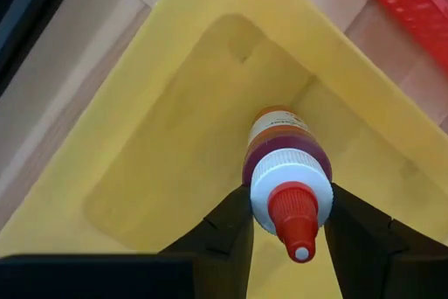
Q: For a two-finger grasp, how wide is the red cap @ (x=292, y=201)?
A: 12 millimetres
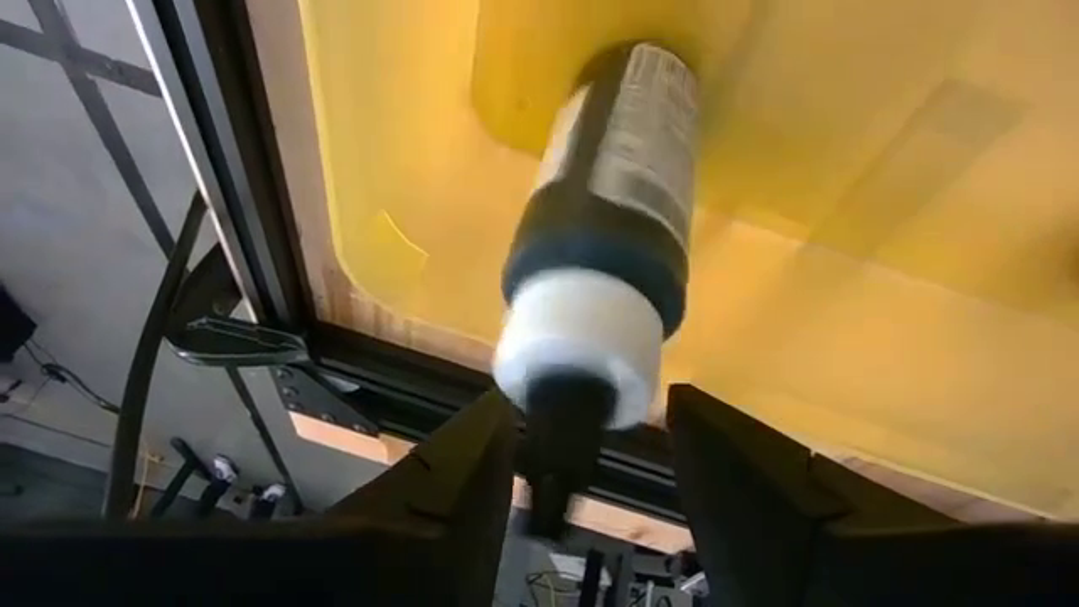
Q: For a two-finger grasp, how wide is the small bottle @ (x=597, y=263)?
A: 31 millimetres
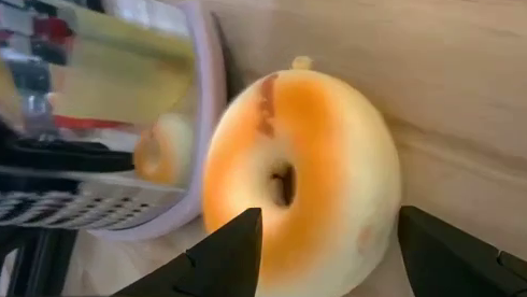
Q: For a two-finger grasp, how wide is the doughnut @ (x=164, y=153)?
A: 24 millimetres
